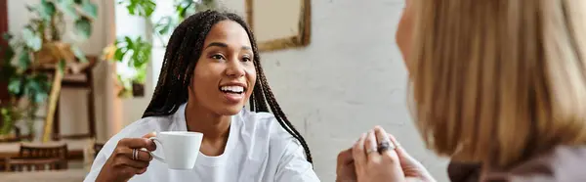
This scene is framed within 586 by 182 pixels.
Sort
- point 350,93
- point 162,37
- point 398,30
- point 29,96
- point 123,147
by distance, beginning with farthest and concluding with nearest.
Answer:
point 29,96
point 162,37
point 350,93
point 123,147
point 398,30

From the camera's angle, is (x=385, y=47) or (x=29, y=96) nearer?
(x=385, y=47)

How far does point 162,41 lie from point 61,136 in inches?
99.2

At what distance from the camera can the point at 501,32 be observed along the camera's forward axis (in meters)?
0.59

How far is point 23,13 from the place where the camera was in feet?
18.6

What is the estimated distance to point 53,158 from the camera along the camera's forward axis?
390 centimetres

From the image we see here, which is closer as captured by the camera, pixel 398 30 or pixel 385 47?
pixel 398 30

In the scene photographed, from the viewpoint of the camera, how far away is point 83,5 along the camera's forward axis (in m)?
4.84

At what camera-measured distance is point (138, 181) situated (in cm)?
128

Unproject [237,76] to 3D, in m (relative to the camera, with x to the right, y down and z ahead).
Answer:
(-0.11, -0.03, 1.27)

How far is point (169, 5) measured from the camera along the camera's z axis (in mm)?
3744

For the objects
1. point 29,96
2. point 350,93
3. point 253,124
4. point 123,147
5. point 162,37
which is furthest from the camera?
point 29,96

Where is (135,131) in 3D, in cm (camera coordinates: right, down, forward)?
(-33, 9, 131)

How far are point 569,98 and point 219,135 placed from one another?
93cm

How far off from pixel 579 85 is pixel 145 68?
13.1 feet

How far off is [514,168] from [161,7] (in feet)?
11.1

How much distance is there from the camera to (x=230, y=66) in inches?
50.0

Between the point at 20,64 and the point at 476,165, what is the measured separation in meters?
4.81

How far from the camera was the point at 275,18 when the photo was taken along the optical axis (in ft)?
7.22

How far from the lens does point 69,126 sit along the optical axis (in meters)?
5.85

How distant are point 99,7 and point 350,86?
4517 mm

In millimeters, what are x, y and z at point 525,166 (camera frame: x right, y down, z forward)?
(218, 71, 584)

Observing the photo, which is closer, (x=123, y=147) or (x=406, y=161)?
(x=406, y=161)
